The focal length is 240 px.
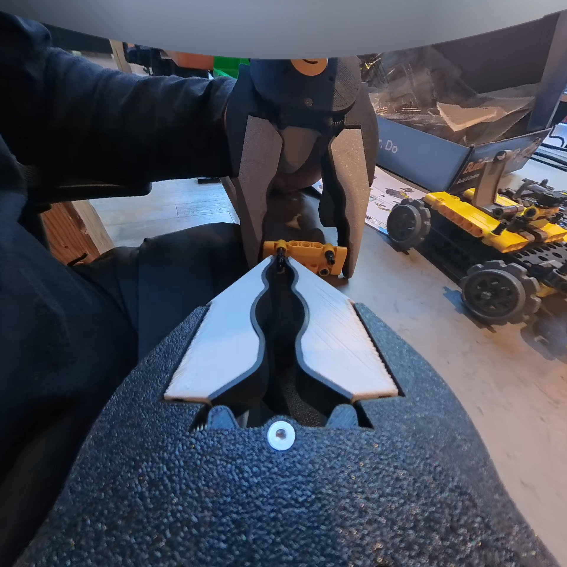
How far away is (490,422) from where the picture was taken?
113 millimetres

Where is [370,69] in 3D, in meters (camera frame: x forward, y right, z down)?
(0.368, 0.134, -0.330)

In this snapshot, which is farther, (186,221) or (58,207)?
(186,221)

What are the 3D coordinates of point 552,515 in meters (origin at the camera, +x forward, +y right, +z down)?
(0.092, 0.104, 0.089)

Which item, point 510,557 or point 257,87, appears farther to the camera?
point 257,87

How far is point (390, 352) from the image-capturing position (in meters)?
0.076

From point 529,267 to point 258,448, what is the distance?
0.195 m

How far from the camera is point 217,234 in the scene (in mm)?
315

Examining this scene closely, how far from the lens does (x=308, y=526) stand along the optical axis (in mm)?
40

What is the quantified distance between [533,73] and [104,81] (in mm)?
475

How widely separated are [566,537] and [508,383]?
5.9cm

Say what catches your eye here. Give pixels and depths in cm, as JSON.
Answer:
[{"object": "yellow-and-black toy vehicle", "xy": [478, 233], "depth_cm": 16.9}, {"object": "printed instruction sheet", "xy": [376, 203], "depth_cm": 25.9}]

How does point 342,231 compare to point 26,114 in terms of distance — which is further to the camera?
point 26,114

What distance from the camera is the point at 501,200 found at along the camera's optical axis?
0.204 metres

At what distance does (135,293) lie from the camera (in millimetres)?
248

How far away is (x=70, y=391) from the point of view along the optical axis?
11.8 centimetres

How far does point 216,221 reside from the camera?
1419mm

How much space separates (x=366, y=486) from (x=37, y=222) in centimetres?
38.9
